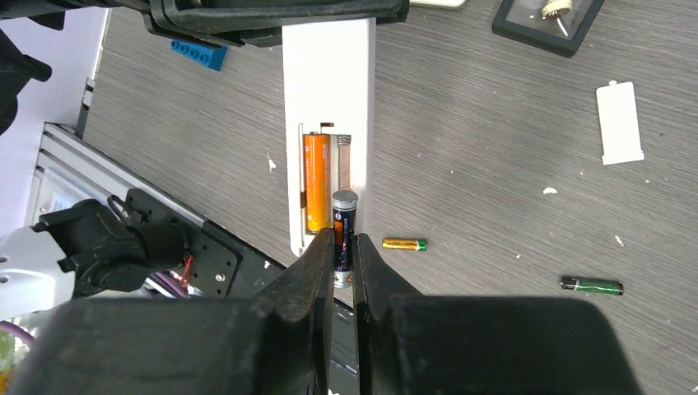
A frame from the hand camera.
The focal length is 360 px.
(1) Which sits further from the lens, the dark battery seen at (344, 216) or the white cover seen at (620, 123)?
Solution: The white cover
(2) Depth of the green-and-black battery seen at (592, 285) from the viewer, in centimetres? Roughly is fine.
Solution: 29 cm
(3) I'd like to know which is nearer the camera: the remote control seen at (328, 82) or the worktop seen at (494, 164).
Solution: The remote control
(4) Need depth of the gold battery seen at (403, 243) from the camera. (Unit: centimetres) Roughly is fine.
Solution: 34 cm
